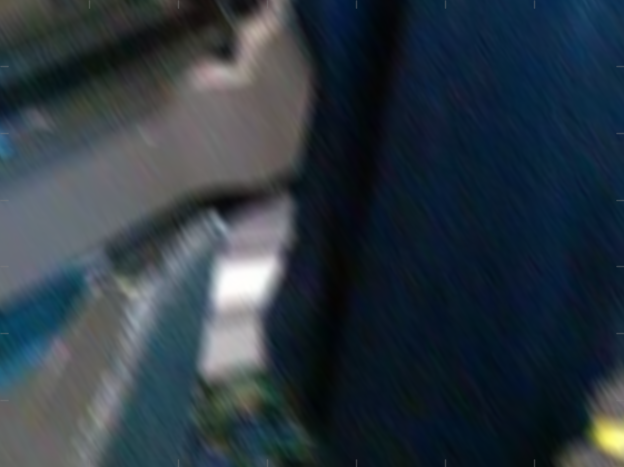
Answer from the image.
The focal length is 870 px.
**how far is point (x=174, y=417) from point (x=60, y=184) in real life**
Around 12 inches.

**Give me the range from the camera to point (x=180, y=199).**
Around 17 inches.

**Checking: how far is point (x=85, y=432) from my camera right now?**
Around 3 inches.

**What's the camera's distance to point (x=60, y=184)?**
Around 15 inches.

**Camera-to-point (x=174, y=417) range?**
Around 4 inches.

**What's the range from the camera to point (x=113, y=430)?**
Around 3 inches.

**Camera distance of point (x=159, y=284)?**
Around 4 inches.

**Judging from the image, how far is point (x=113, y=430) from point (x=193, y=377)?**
Around 1 inch.

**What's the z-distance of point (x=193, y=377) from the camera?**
Around 4 inches.

